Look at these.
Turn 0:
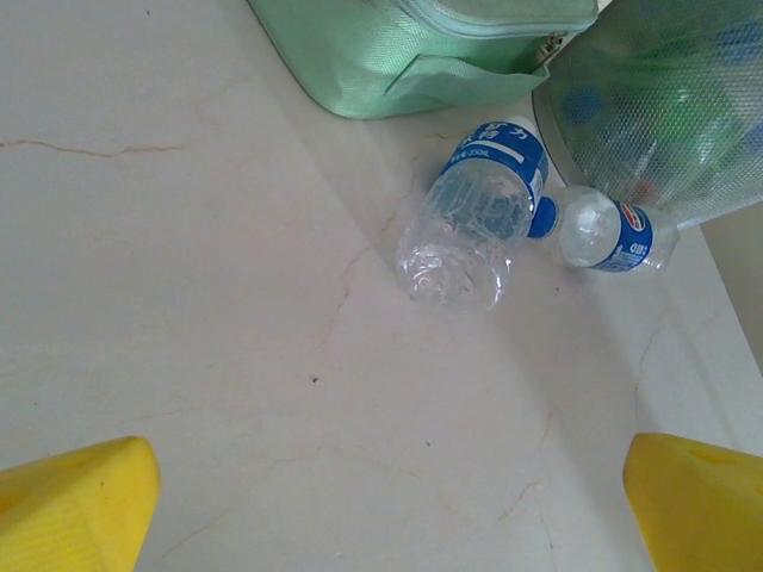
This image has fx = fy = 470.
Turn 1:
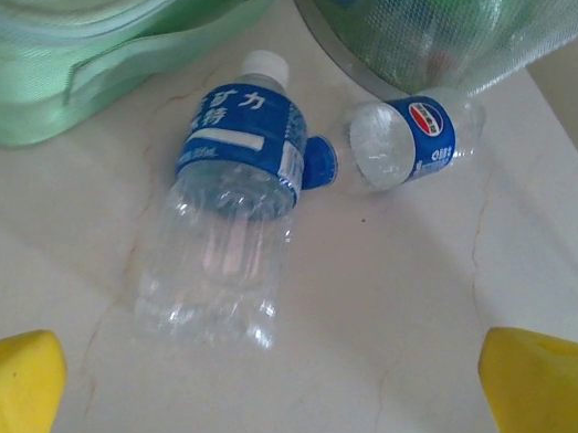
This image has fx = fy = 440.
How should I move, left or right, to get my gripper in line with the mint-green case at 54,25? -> Left.
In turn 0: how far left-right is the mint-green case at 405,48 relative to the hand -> 0.009 metres right.
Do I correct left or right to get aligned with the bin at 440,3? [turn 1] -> Right.
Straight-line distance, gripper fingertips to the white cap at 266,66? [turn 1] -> 0.181 metres.
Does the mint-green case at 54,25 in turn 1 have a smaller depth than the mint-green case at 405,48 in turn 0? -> Yes.
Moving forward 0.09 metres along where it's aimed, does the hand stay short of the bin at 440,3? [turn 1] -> Yes.
